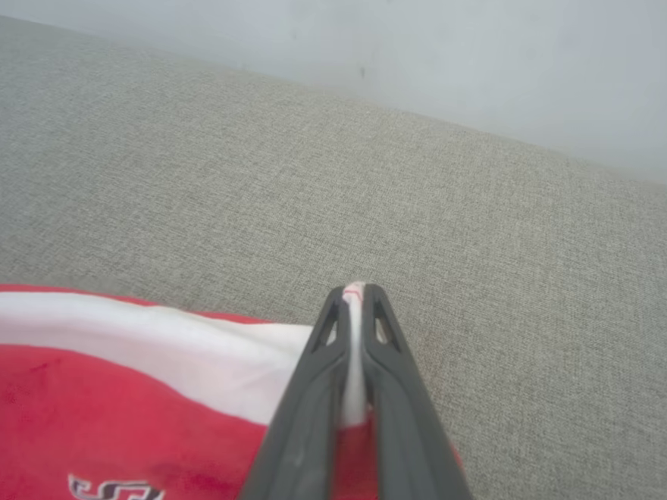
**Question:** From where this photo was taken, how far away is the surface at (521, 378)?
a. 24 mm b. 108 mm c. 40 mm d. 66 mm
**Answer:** b

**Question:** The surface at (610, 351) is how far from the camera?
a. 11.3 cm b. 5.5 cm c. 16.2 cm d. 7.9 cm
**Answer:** a

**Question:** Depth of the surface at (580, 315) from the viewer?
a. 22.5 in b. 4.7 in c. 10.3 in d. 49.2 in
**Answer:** b

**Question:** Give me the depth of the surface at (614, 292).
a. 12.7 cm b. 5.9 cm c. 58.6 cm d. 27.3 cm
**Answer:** a

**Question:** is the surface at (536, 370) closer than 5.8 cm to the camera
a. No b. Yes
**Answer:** a

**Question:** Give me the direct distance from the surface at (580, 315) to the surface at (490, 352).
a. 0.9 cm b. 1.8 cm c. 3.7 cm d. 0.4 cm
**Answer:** c

